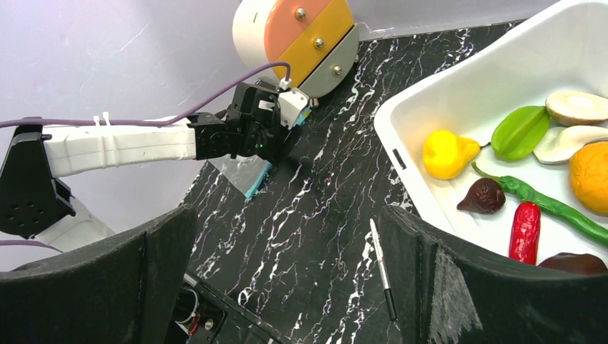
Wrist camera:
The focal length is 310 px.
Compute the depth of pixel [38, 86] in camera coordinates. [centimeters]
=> Maybe 63 centimetres.
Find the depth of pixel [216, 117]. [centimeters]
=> The camera is 50 centimetres from pixel [216, 117].
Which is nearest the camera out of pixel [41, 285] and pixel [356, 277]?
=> Pixel [41, 285] is nearer the lens.
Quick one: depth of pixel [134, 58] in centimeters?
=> 75 centimetres.
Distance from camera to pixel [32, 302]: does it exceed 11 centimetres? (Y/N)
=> N
